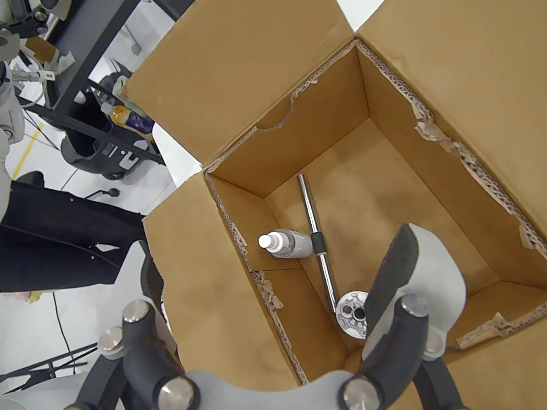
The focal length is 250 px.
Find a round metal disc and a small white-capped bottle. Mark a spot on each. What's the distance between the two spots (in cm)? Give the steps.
Round metal disc: pixel (351, 310), depth ≈ 32.0 cm
Small white-capped bottle: pixel (288, 245), depth ≈ 32.0 cm
Offset in the image plane ≈ 11.6 cm
Depth offset = 32.0 - 32.0 = 0.0 cm
Total distance = sqrt(offset in the image plane^2 + depth offset^2) = sqrt(11.6^2 + 0.0^2) = 11.6 cm
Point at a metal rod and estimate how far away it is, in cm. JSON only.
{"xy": [313, 226], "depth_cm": 39.7}
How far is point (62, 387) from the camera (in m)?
0.39
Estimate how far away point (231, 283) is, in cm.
27.5
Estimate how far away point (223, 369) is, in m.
0.26
